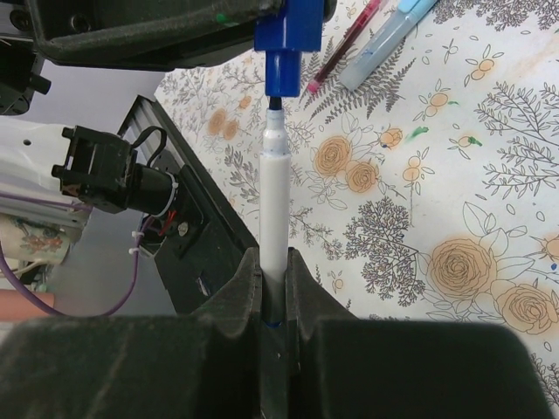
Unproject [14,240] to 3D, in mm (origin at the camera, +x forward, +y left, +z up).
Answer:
(682, 534, -55)

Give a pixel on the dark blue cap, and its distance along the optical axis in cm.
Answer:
(288, 36), 7.6 cm

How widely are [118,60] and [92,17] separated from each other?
0.62 inches

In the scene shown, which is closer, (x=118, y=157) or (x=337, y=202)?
(x=337, y=202)

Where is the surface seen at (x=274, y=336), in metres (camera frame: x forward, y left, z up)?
(0.311, 0.005, -0.112)

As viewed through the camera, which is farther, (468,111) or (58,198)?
(58,198)

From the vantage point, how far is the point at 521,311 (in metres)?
0.192

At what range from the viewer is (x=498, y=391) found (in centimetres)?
3.0

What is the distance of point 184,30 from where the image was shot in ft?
0.279

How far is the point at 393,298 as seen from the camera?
0.797 ft

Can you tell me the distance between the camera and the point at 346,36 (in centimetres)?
33.3

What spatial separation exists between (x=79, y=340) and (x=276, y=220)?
0.247 ft

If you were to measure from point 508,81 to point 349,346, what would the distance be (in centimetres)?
26.6

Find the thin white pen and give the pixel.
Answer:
(278,201)

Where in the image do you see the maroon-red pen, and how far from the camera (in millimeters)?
(345, 48), 337 millimeters

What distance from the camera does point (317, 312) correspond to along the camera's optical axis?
0.266ft

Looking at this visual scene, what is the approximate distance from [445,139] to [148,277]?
414 millimetres

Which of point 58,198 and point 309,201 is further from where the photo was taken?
point 58,198

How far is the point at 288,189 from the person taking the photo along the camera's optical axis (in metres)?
0.101

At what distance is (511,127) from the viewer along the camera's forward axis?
0.220m
